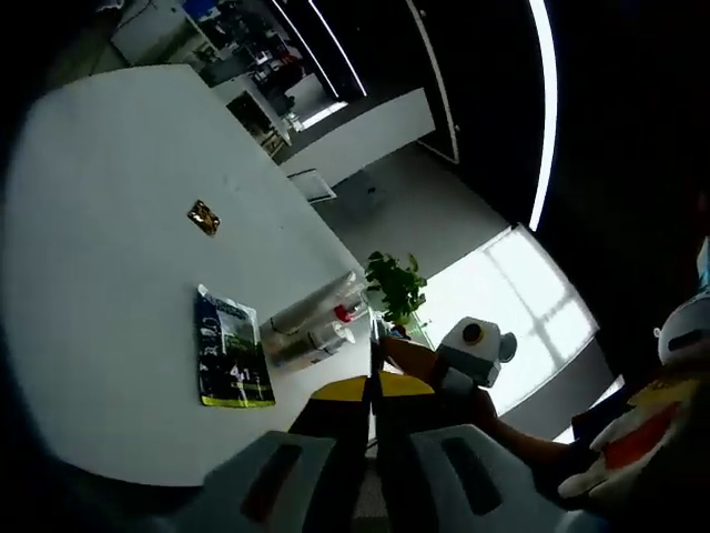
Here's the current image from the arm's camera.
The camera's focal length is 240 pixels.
(1) How far is the surface at (355, 198) beyond the surface at (416, 267) as seen from the camera? A rough figure will do. Spell it out.
Solution: Eight feet.
(2) Quick one: depth of the surface at (307, 106)? A rough figure will do. Spell it out.
Solution: Fifteen feet.
(3) camera to the surface at (312, 184) distance pls
A rough figure will do. Spell it out.
Solution: Four feet.
(4) Quick one: depth of the surface at (541, 288)? A rough figure will do. Spell it out.
Solution: Seven feet.
(5) Quick one: depth of the surface at (464, 260)? A rough figure will do. Spell it out.
Solution: Nine feet.
